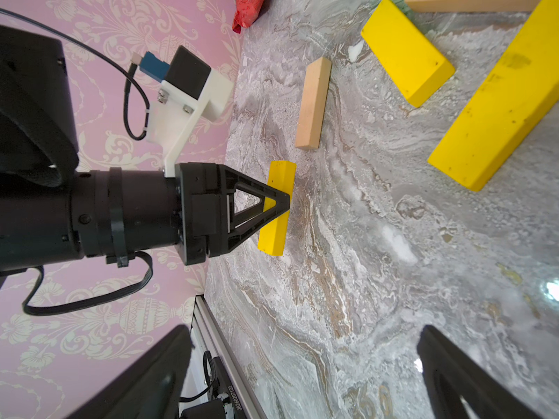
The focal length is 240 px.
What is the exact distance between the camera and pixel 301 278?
25.7 cm

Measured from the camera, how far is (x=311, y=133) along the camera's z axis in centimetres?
24.8

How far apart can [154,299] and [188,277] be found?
0.271 ft

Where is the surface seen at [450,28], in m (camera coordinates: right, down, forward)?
(0.116, -0.115, 0.147)

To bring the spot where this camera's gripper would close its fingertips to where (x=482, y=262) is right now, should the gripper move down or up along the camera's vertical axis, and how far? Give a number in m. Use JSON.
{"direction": "up", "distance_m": 0.022}

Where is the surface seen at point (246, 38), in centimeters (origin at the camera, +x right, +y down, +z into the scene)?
(-6.9, -34.9, 51.9)

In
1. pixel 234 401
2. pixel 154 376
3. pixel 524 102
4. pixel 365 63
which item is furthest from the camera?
pixel 234 401

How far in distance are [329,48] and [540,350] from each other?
11.31 inches

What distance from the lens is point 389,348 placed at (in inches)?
6.36

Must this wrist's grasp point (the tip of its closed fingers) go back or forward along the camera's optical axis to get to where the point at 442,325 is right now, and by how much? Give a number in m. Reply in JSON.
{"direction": "forward", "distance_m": 0.038}

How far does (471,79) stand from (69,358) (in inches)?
30.22

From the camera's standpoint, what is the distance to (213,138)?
0.58 metres

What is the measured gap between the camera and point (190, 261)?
0.17 meters

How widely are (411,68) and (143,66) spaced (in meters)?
0.19

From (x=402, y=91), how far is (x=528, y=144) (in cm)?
7.9

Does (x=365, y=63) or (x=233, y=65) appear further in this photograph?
(x=233, y=65)

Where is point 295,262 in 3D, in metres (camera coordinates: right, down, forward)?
(0.020, 0.056, 0.269)

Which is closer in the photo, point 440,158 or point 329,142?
point 440,158

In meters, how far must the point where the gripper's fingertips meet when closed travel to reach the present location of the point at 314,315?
0.15

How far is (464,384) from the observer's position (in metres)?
0.07

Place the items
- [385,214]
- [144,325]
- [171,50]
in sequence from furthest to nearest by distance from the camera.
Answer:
[144,325], [171,50], [385,214]

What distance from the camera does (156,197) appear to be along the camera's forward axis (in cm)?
17.6

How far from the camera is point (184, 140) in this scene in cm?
18.4

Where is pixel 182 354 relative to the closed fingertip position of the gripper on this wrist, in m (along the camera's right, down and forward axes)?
(-0.047, 0.003, 0.000)

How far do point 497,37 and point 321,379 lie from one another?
270 mm

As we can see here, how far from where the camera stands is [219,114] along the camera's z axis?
20.2 centimetres

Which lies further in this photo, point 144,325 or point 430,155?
point 144,325
